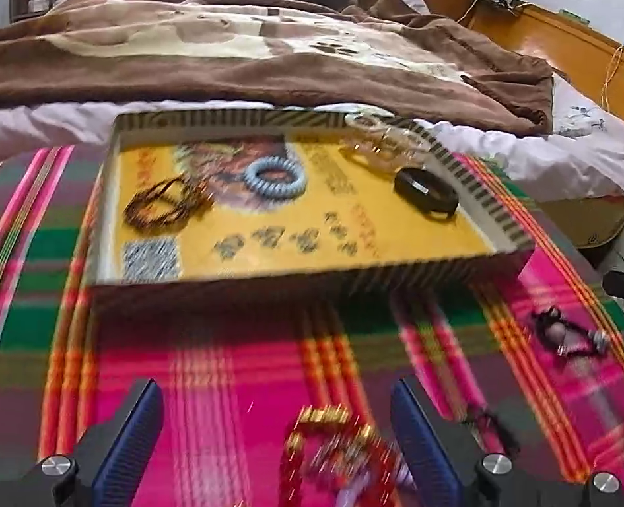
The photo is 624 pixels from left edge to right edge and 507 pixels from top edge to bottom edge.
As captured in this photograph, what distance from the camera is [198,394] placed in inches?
7.56

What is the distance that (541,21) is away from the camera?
1473mm

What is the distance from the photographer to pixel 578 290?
0.33 meters

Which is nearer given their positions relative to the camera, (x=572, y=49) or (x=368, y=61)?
(x=368, y=61)

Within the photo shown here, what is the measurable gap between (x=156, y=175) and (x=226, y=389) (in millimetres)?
209

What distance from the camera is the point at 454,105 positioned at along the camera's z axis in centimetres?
86.7

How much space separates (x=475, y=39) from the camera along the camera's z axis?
1.42 m

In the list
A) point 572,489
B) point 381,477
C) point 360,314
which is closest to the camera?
point 572,489

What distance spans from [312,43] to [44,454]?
1160 mm

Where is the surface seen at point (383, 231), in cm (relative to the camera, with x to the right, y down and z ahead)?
(5.8, -1.8, 32.3)

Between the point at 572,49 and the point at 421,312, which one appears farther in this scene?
the point at 572,49

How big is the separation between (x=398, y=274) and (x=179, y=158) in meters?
0.23

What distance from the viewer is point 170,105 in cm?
55.8

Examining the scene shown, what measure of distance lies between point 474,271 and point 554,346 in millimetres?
88

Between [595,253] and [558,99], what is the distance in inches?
21.09

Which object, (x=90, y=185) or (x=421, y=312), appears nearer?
(x=421, y=312)

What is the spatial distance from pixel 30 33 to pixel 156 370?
934 mm

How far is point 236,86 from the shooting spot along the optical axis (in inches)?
25.33

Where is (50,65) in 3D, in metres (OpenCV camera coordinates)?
(-0.476, -0.361, 0.582)

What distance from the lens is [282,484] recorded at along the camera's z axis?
16.3 centimetres

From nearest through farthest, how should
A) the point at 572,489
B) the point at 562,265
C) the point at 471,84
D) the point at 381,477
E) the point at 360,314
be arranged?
the point at 572,489 → the point at 381,477 → the point at 360,314 → the point at 562,265 → the point at 471,84

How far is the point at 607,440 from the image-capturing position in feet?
0.68

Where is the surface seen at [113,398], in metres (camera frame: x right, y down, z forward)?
(-0.100, 0.073, 0.178)
